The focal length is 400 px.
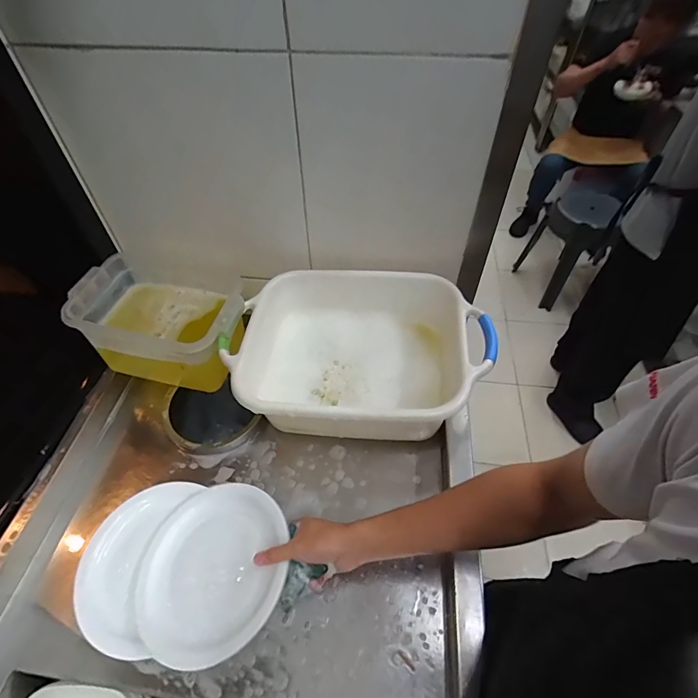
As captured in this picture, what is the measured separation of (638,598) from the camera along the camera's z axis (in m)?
0.241

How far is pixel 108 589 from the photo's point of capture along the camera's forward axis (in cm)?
56.2

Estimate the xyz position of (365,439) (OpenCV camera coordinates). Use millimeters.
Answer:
(29, 158, 697)

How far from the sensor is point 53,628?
1.865ft

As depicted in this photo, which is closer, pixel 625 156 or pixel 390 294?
pixel 390 294

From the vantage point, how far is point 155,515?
62.6cm

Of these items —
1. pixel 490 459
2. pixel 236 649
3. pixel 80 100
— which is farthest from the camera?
pixel 490 459

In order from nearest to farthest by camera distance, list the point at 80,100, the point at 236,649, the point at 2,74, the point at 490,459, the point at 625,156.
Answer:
the point at 236,649 → the point at 2,74 → the point at 80,100 → the point at 490,459 → the point at 625,156

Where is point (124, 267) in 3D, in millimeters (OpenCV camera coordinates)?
(-452, -164, 800)

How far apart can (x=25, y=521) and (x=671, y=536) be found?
0.824 m

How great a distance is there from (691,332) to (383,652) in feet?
5.324

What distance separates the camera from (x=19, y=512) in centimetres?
63.6

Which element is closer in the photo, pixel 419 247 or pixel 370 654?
pixel 370 654

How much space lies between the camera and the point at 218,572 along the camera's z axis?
0.553m

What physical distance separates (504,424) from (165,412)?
1425 millimetres

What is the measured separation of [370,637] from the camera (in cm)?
54.1

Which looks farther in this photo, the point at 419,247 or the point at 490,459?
the point at 490,459

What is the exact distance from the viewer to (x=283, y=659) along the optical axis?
1.721 feet

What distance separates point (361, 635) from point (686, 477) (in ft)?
1.557

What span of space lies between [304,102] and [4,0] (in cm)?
42.0

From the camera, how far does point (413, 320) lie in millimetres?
770

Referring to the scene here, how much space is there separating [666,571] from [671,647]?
0.036m

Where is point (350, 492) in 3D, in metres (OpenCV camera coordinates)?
(0.003, 0.238, 0.662)
